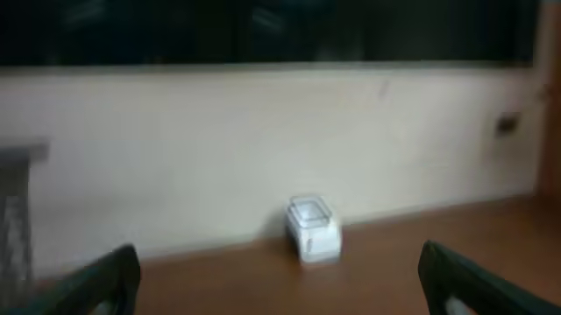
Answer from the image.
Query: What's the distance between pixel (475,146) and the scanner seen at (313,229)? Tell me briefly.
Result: That's roughly 59.5 cm.
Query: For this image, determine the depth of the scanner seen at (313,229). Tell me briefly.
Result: Its depth is about 55.7 cm.
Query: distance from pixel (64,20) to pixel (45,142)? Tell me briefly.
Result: About 22.4 cm.
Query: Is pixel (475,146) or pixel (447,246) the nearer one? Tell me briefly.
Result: Should be pixel (447,246).
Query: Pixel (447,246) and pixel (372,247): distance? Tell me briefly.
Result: It's about 14.5 cm.
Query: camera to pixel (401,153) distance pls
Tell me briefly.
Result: Roughly 75.4 cm from the viewpoint.
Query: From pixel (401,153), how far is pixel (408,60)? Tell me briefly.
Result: Around 23.5 cm.
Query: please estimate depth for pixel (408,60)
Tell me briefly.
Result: Roughly 70.1 cm.
